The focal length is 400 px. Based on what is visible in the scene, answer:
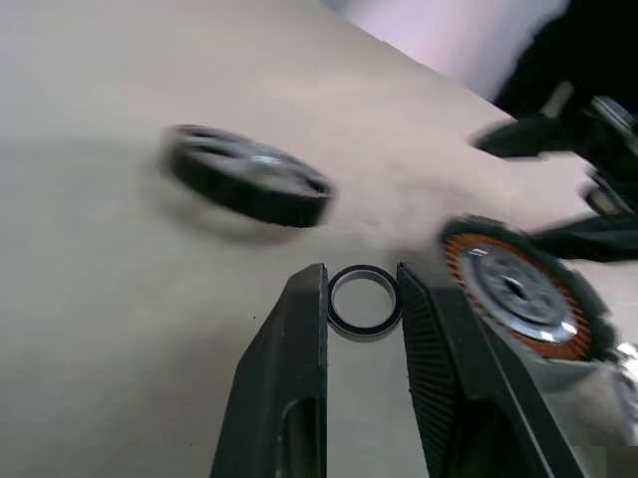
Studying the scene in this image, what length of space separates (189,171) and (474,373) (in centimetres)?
14.3

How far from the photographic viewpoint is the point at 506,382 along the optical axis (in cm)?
6.0

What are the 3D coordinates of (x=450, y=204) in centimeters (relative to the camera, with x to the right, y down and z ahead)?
(9.7, -2.7, 29.4)

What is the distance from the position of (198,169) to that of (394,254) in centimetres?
11.9

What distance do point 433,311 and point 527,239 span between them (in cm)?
16.9

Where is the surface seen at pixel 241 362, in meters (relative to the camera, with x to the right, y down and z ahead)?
(-0.014, 0.021, 0.068)

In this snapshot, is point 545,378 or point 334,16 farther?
point 334,16

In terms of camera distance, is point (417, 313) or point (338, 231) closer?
point (417, 313)

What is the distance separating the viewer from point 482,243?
214mm

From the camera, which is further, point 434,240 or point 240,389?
point 434,240

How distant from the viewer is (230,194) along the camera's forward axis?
16.3cm

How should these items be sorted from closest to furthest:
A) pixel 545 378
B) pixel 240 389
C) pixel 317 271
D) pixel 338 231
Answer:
pixel 240 389, pixel 317 271, pixel 545 378, pixel 338 231

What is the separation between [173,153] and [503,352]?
159 millimetres

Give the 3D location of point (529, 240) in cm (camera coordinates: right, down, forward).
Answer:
(11.3, 0.0, 21.1)

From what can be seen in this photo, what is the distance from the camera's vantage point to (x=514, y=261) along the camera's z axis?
0.21 m

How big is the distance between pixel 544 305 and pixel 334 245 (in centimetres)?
10.8

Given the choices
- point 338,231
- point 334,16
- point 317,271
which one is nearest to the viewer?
point 317,271

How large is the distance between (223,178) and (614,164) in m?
0.20

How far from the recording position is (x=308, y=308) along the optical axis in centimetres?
7.4

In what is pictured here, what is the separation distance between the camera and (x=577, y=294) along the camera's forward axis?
0.20 m

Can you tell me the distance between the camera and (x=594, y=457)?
16.3cm

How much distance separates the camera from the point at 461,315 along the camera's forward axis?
0.07 meters

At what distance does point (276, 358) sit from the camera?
2.54 inches
